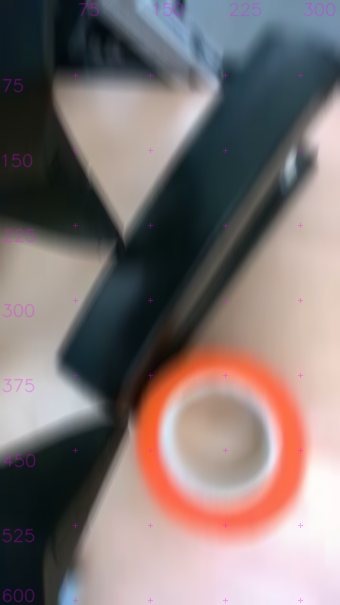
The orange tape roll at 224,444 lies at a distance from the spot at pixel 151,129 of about 173 millimeters.
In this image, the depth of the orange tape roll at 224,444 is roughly 130 millimeters.
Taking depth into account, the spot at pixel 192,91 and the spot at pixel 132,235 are 134 millimeters apart.
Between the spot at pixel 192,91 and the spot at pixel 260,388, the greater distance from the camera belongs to the spot at pixel 192,91.
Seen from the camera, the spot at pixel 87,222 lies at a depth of 77 millimeters.
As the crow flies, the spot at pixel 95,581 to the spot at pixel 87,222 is 143 millimeters.
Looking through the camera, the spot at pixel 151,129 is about 179 millimeters away.
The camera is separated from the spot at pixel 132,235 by 103 millimeters.
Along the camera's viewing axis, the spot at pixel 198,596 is 118 millimeters out.
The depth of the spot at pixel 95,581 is 124 millimeters.
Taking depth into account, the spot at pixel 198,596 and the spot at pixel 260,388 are 87 millimeters apart.
